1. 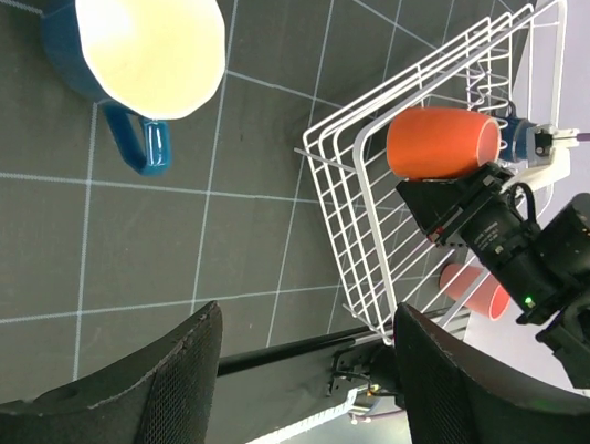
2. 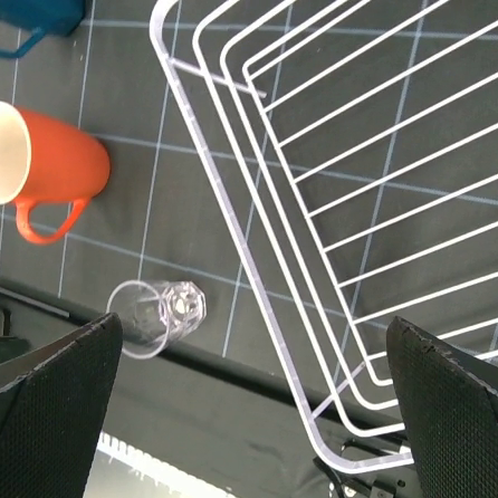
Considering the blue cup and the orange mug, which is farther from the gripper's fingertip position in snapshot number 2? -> The blue cup.
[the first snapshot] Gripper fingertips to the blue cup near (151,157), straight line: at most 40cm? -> Yes.
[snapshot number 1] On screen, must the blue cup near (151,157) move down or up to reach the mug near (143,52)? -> Up.
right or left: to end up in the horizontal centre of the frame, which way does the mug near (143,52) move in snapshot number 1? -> Right.
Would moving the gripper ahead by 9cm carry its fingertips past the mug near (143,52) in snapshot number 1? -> No.
